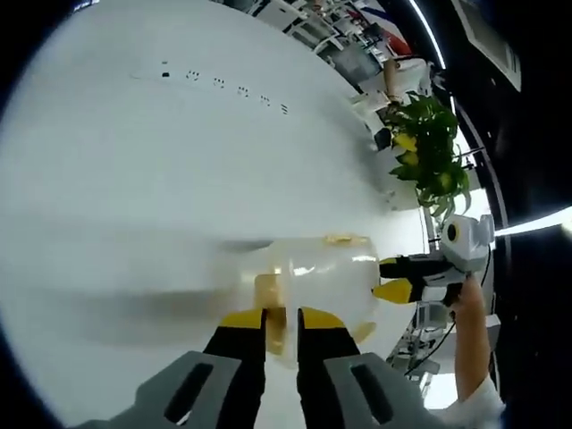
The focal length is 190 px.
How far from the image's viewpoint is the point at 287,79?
337 millimetres

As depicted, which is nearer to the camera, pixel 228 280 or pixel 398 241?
pixel 228 280

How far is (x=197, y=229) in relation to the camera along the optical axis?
16.3cm

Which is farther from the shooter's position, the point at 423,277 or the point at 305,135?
the point at 305,135

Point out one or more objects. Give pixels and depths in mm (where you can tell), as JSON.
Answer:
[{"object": "yellow latch", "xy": [271, 299], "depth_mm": 122}, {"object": "clear container", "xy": [313, 287]}, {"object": "white table", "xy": [160, 179], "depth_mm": 147}]

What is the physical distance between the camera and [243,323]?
86 mm

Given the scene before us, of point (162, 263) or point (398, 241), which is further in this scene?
point (398, 241)

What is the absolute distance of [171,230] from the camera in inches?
5.78

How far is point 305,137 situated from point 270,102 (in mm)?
89

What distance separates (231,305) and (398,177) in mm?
470

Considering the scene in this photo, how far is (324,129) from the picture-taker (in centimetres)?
37.4

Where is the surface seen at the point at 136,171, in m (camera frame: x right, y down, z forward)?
(-0.135, -0.047, 0.131)

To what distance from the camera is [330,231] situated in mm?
296

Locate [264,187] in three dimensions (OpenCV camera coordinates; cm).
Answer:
(-2.3, -4.2, 22.7)

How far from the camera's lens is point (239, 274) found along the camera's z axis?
0.597 ft

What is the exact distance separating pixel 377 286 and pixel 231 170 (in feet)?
0.721

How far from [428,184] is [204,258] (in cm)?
50.1

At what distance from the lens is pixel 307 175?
29.0cm
